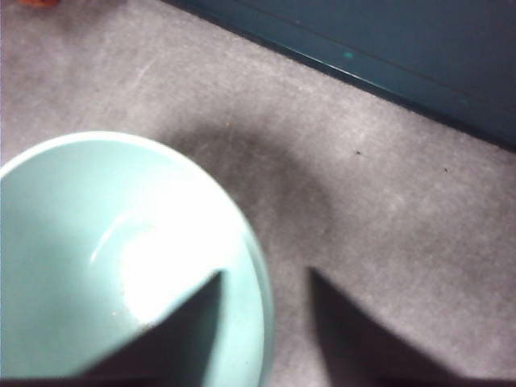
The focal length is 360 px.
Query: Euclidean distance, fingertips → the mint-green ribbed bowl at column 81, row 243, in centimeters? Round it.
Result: 9 cm
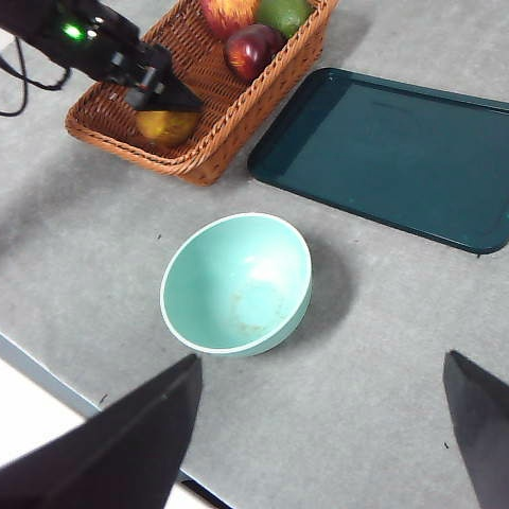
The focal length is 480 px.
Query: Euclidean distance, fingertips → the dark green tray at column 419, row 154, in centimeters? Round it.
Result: 36 cm
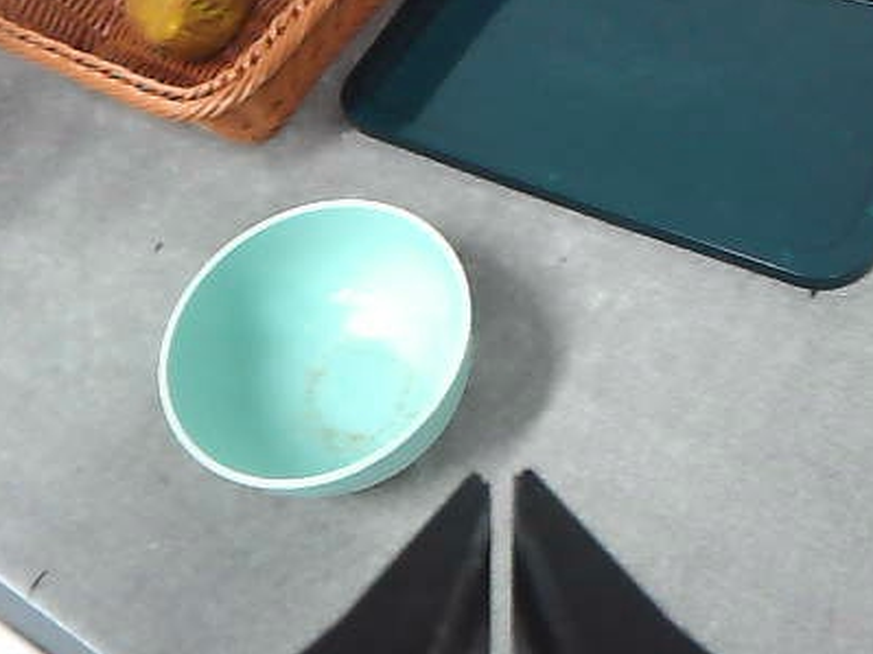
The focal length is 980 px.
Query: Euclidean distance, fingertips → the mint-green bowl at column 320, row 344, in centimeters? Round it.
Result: 31 cm
